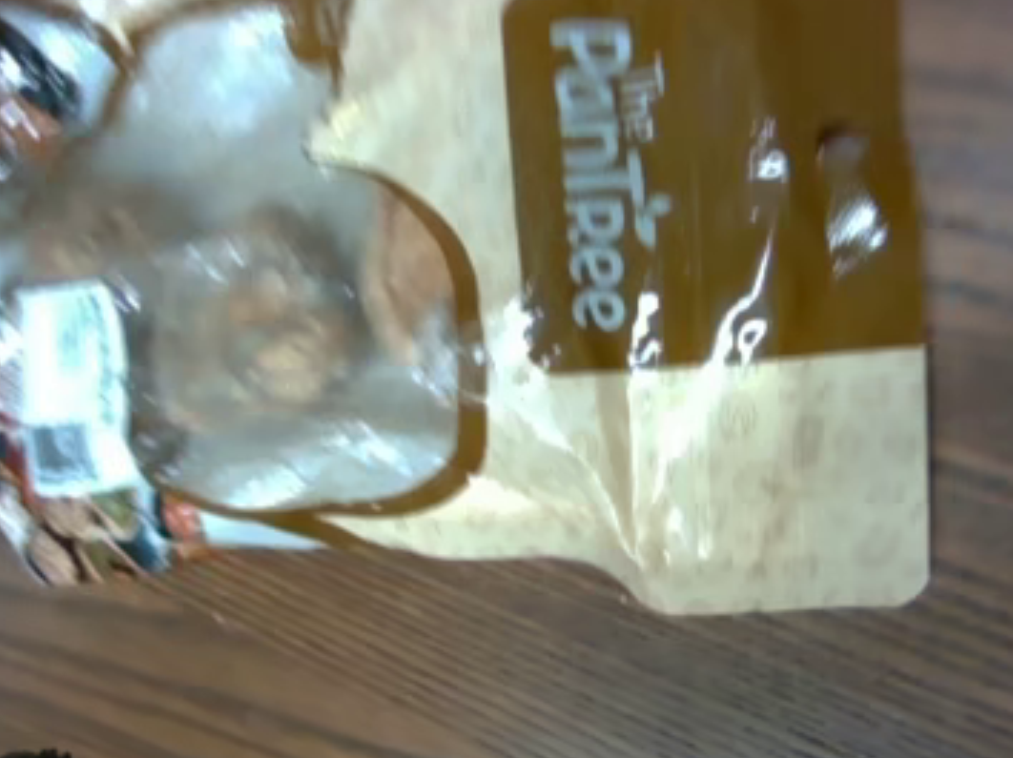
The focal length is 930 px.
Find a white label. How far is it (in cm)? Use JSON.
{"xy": [72, 356], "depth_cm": 21.9}
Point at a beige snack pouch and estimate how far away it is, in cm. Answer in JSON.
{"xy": [442, 230], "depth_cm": 17.6}
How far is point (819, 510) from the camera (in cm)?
16.0
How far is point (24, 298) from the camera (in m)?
0.229
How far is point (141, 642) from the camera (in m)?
0.260
